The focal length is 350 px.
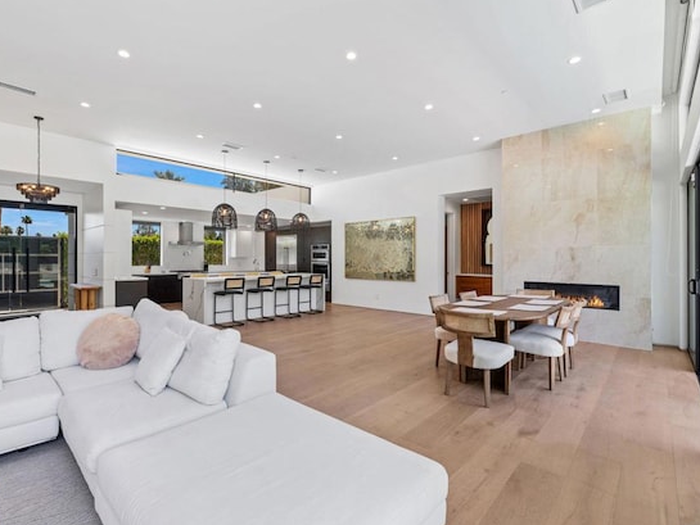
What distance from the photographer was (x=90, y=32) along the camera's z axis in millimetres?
3315

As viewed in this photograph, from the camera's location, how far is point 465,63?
159 inches

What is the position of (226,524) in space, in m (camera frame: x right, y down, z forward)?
(-0.42, 0.88, 1.18)

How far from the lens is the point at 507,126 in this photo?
600cm

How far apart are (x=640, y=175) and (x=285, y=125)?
5499 mm

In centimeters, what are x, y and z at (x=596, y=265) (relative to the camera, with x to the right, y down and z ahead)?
(389, 4, 579)

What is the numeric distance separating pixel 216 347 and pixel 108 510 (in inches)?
37.7

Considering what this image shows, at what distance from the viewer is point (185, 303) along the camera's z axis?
7523 mm

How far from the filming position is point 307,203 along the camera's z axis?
10.9m

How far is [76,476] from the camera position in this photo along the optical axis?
212cm

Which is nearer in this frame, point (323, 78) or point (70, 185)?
point (323, 78)

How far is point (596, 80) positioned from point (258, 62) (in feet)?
13.5

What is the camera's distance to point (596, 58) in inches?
158

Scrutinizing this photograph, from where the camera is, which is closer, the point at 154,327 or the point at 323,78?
the point at 154,327

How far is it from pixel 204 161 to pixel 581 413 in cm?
825

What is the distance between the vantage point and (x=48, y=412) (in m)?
2.36

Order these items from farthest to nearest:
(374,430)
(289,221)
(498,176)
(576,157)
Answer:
(289,221) → (498,176) → (576,157) → (374,430)

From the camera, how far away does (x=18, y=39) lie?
11.1 ft

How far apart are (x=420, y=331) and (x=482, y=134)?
3.69 metres

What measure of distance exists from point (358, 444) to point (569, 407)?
2.53m

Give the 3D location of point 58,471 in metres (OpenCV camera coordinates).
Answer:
(-1.83, 1.31, 2.16)

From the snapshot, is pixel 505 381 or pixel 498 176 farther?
pixel 498 176

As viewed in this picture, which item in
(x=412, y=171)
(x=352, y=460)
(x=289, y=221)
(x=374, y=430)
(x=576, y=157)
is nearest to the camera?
(x=352, y=460)
